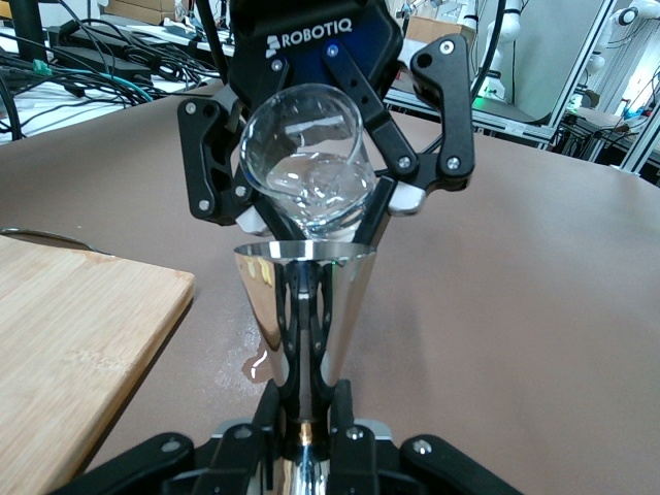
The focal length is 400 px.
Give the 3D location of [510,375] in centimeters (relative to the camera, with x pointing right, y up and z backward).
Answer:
(13.2, -9.2, -29.5)

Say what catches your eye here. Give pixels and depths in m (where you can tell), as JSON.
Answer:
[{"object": "clear glass beaker", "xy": [307, 167]}, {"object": "steel jigger", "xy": [305, 300], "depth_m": 0.115}]

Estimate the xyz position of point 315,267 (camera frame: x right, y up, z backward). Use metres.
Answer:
(-0.005, -0.004, -0.112)

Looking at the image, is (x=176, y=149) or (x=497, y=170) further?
(x=497, y=170)

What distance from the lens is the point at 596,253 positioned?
0.549 meters

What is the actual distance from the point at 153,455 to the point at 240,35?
0.609ft

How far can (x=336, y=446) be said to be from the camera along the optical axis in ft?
0.366

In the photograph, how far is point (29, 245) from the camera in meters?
0.277

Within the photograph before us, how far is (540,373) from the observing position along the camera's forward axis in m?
0.304

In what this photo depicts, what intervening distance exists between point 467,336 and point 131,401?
0.245 meters

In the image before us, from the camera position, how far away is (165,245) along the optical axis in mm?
343

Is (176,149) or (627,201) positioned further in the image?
(627,201)

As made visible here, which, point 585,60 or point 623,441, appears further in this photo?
point 585,60

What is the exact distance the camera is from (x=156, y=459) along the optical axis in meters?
0.104

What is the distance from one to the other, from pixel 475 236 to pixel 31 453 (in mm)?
473

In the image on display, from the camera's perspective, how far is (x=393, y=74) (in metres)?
0.193

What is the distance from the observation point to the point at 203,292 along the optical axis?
30.2cm

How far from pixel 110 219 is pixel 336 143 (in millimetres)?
279
